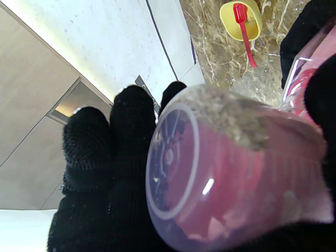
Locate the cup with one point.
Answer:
[233, 164]

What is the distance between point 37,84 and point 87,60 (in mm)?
146

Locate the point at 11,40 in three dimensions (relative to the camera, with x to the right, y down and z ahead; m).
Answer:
(-0.342, -0.187, 0.430)

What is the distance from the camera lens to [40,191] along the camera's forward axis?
0.688m

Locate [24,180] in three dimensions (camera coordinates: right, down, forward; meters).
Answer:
(-0.451, 0.171, 0.624)

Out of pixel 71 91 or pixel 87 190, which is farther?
pixel 71 91

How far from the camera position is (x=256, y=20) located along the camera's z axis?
37.9 cm

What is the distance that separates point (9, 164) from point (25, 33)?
36.5 cm

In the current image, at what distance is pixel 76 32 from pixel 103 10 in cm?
10.0

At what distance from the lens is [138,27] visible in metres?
0.628

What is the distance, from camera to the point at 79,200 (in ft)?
0.275

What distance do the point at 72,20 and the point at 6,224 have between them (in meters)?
0.651

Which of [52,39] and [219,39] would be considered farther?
[219,39]

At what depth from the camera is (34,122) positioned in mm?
554

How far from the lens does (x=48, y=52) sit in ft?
1.616

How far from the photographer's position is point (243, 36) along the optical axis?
0.447 m

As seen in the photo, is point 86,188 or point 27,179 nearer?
point 86,188

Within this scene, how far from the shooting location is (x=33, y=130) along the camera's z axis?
1.856ft

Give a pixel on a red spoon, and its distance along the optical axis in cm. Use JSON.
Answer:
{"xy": [245, 34], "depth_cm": 44.2}
